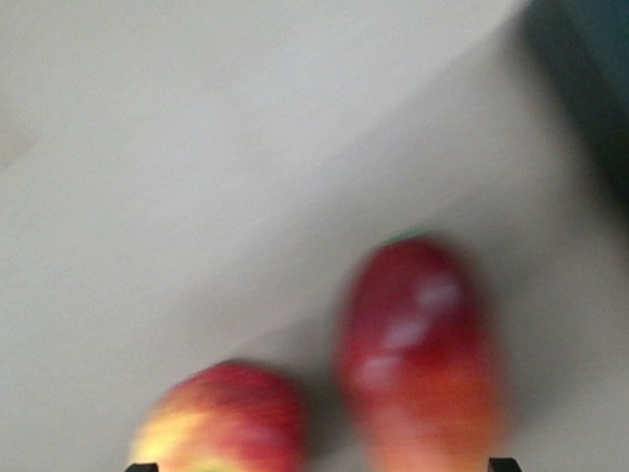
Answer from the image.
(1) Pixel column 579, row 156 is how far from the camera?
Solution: The camera is 24.7 centimetres from pixel column 579, row 156.
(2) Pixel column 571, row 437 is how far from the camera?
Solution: The camera is 26.3 centimetres from pixel column 571, row 437.
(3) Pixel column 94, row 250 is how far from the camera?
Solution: The camera is 26.2 centimetres from pixel column 94, row 250.
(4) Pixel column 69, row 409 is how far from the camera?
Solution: The camera is 27.2 centimetres from pixel column 69, row 409.
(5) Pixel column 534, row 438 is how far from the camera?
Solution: The camera is 26.4 centimetres from pixel column 534, row 438.
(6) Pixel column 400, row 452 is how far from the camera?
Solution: The camera is 21.8 centimetres from pixel column 400, row 452.
